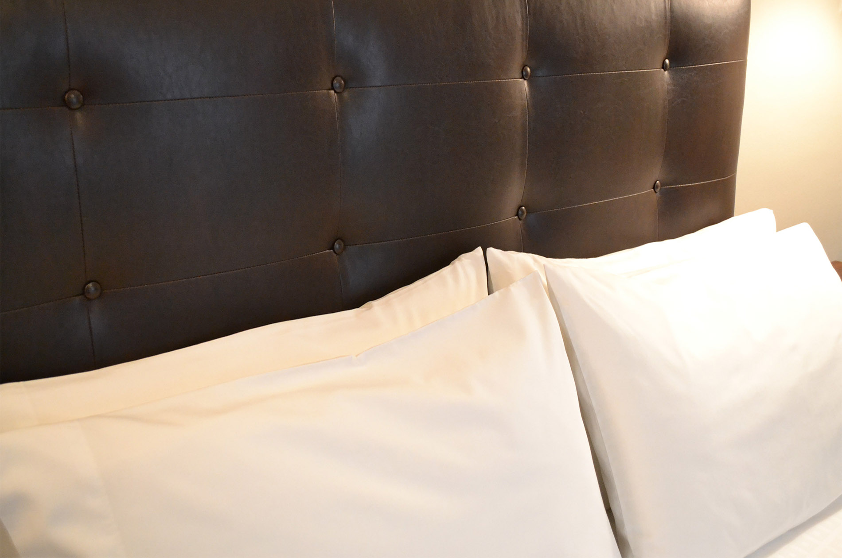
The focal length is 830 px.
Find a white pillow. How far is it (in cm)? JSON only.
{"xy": [640, 255], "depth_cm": 126.0}
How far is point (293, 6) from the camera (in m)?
0.967
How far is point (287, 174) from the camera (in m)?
0.991
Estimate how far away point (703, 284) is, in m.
1.041
